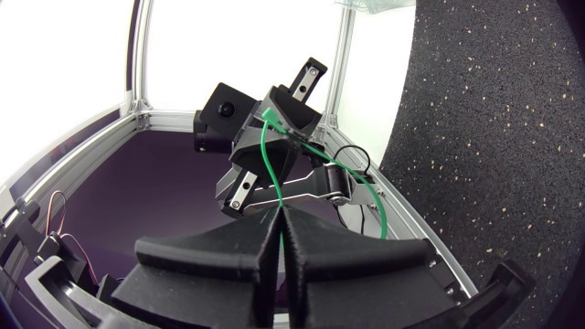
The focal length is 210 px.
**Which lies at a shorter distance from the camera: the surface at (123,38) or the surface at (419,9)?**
surface at (419,9)

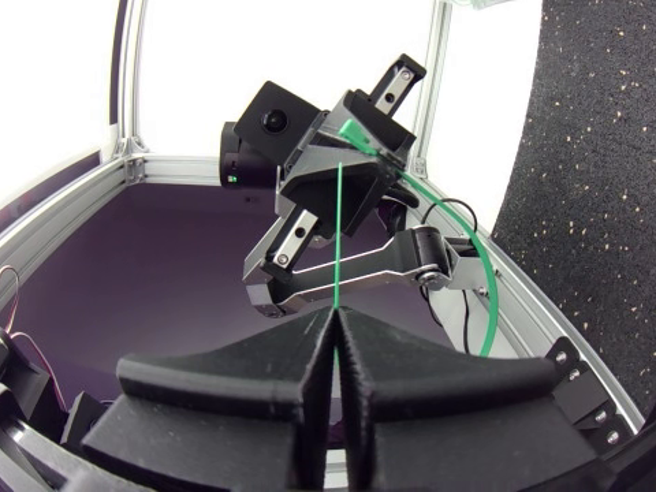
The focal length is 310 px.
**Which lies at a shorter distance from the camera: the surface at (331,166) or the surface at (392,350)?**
surface at (392,350)

